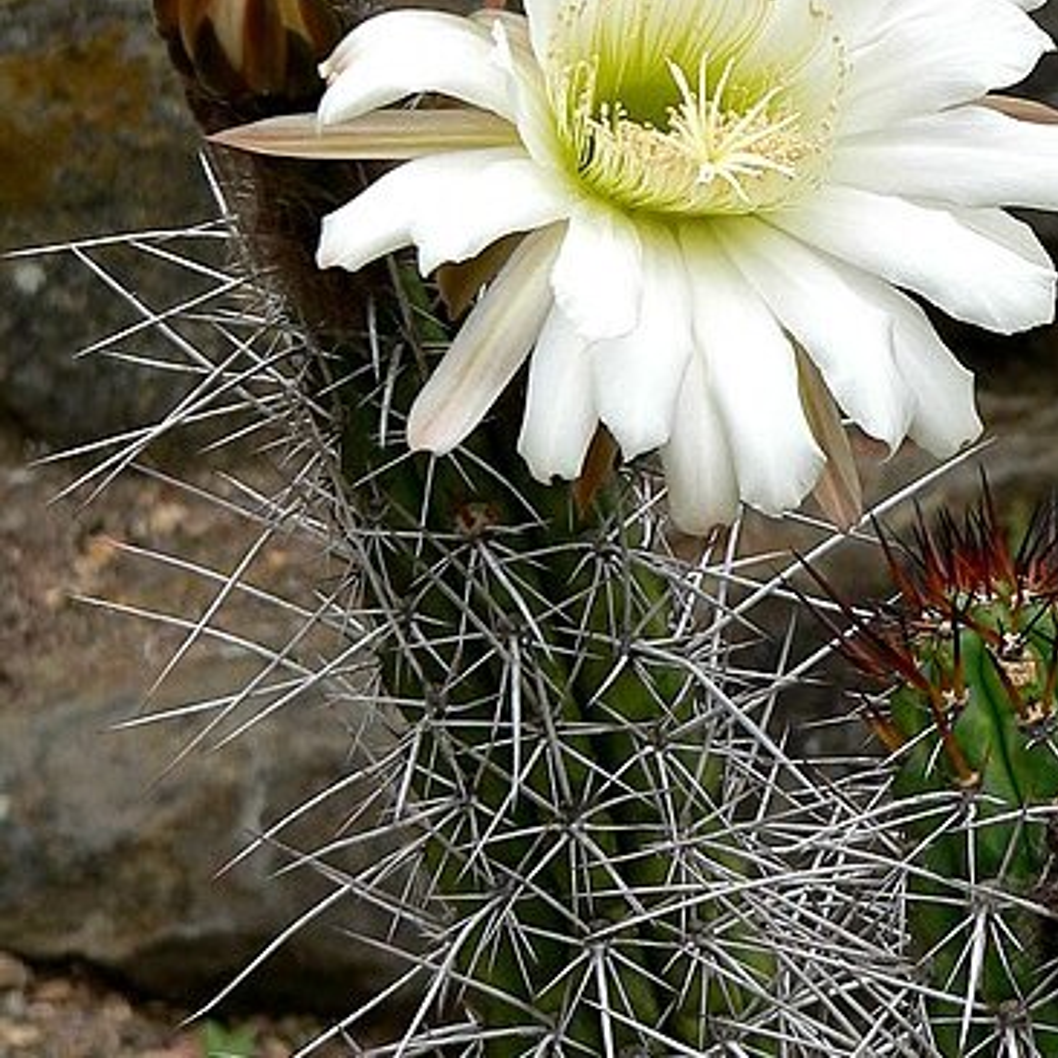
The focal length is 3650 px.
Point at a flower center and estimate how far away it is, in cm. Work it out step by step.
Location: (695, 91)
Edge pixels: (550, 67), (836, 111)
Size in pixels = √((836 − 550)² + (111 − 67)²) = 289 px
Actual size ≈ 6.0 cm
Distance = focal length × actual size ÷ size in pixels = 3650 × 6.0 ÷ 289 = 75.8 cm
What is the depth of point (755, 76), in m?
0.771
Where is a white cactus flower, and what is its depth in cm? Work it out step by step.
Location: (712, 148)
Edge pixels: (322, 261), (1042, 1)
Size in pixels = √((1042 − 322)² + (261 − 1)²) = 766 px
Actual size ≈ 15.5 cm
Distance = focal length × actual size ÷ size in pixels = 3650 × 15.5 ÷ 766 = 73.9 cm
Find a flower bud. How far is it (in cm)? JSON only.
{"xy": [250, 10], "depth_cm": 71.5}
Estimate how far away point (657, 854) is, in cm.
86.6
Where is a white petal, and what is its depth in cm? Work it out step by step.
Location: (371, 134)
Edge pixels: (209, 140), (515, 131)
Size in pixels = √((515 − 209)² + (140 − 131)²) = 306 px
Actual size ≈ 6.0 cm
Distance = focal length × actual size ÷ size in pixels = 3650 × 6.0 ÷ 306 = 71.6 cm
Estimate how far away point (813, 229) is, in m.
0.747
